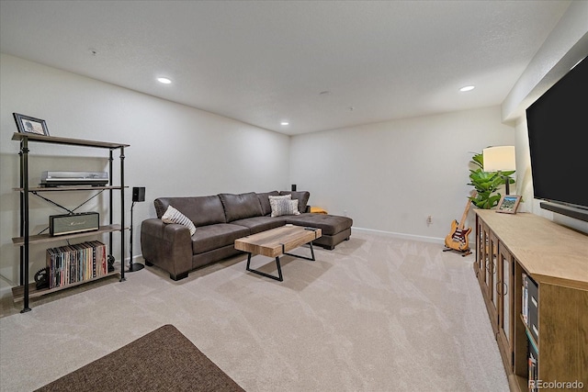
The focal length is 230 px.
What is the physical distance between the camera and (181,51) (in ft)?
7.30

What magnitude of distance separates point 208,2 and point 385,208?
171 inches

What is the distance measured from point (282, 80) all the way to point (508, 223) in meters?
2.75

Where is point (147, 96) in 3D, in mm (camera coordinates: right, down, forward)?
(-2132, -1443, 3332)

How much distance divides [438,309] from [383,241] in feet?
7.56

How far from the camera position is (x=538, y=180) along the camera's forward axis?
6.68 ft

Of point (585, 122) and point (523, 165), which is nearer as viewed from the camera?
point (585, 122)

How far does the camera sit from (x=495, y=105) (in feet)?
12.1

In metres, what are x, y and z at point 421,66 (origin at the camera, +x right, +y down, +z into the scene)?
(1.37, -1.40, 2.47)

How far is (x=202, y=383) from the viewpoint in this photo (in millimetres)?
1152

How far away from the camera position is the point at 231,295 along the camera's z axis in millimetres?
2309

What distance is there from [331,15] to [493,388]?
2.60m

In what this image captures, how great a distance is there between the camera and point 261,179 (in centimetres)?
535

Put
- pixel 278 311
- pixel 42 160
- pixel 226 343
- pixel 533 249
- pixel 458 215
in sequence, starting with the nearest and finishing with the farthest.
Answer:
pixel 533 249
pixel 226 343
pixel 278 311
pixel 42 160
pixel 458 215

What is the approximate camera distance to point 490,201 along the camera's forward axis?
332 centimetres

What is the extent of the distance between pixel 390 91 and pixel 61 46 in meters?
3.66

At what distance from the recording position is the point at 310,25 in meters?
1.83

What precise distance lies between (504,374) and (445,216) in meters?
3.22

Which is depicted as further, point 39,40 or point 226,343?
point 39,40

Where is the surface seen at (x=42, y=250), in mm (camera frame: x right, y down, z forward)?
(-2740, 591, 2498)

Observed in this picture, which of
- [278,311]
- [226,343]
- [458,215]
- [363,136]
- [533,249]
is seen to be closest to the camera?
[533,249]

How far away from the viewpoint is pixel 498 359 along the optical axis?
4.83 feet

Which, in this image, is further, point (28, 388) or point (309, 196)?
point (309, 196)
